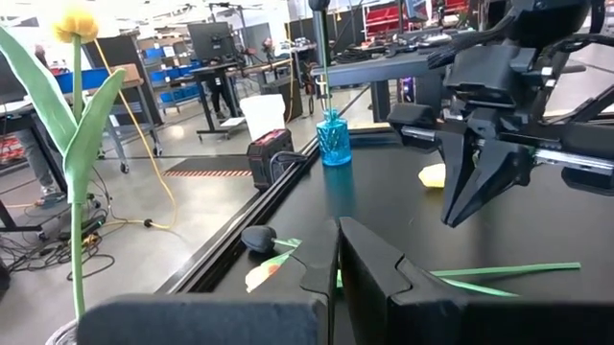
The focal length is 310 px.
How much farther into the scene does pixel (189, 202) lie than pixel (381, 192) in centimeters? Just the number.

208.5

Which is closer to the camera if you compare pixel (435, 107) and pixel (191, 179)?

pixel (435, 107)

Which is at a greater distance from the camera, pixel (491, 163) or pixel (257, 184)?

pixel (257, 184)

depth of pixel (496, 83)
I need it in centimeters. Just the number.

22.3

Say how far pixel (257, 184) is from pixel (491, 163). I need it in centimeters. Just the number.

233.2

